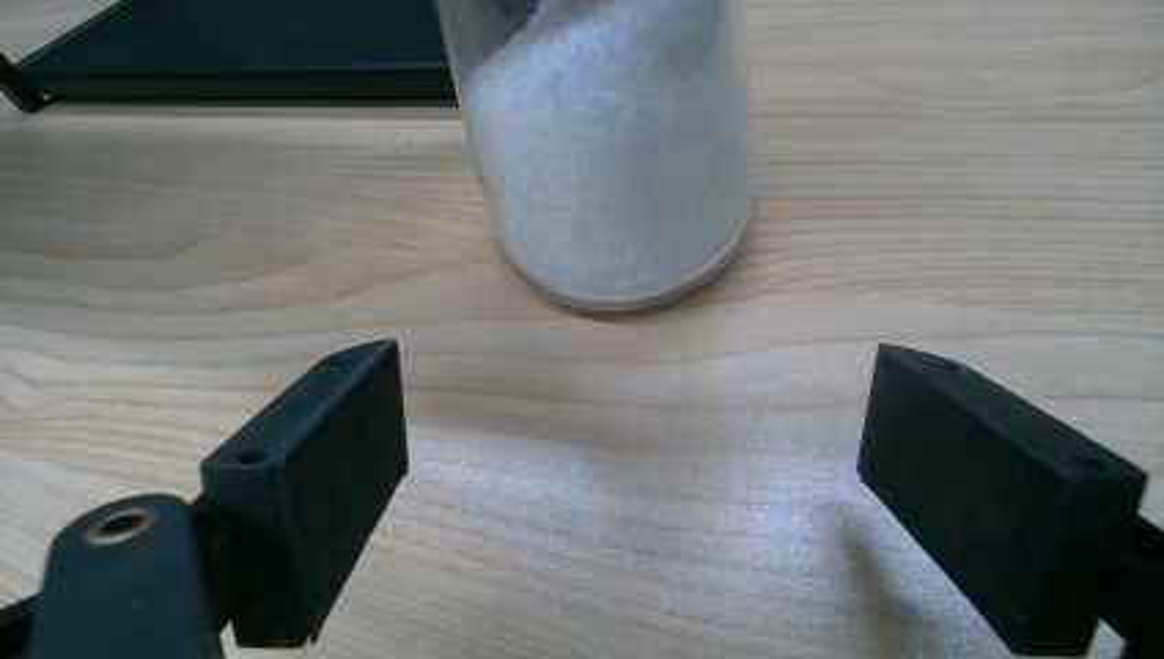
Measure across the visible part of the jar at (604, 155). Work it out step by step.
True size ≈ 6.9 cm
Edges: (476, 155), (750, 155)
Size in pixels = 750 - 476 = 274 px
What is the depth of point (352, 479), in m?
0.080
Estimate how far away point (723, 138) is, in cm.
14.1
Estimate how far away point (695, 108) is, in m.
0.132
